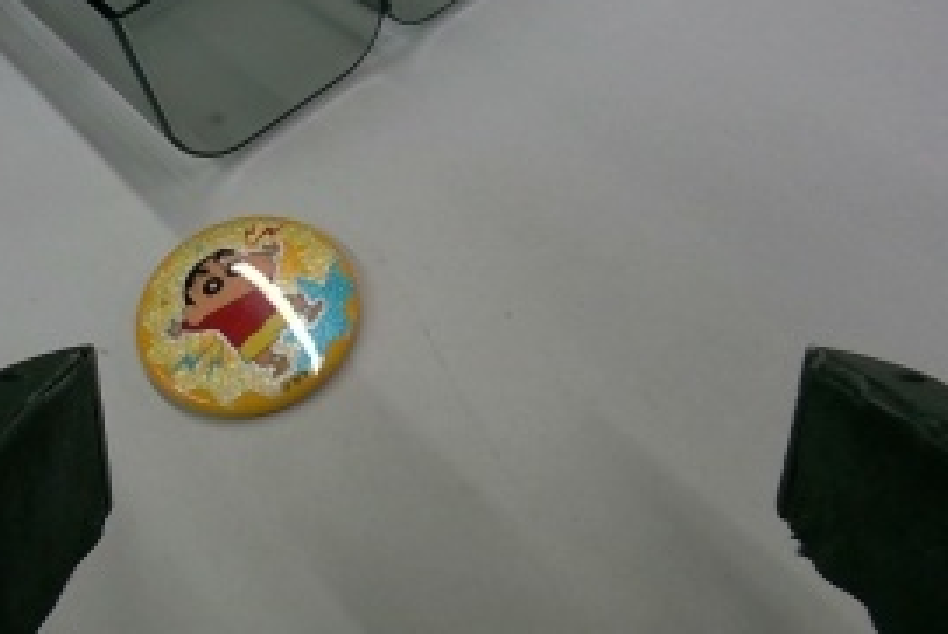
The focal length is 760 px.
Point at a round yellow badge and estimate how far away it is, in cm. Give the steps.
Location: (246, 309)
Endpoints: (138, 317), (358, 317)
Apparent size = 358 - 138 = 220 px
Actual size ~ 4.3 cm
Depth = focal length * actual size / apparent size = 760 * 4.3 / 220 = 14.9 cm
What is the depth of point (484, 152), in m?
0.166
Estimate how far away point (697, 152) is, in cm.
15.9
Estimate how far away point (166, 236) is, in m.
0.165
